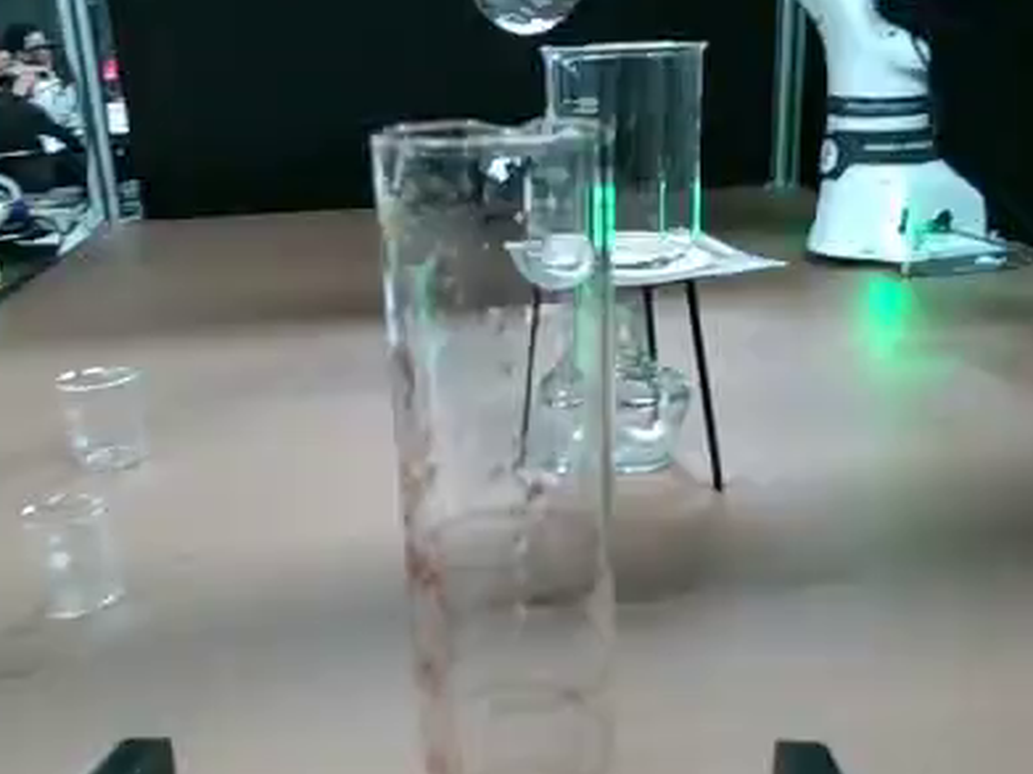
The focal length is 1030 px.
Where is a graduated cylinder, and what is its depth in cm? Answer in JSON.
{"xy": [500, 569], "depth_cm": 13.6}
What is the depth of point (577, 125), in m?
0.123
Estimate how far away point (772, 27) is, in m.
1.683
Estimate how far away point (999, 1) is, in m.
1.210
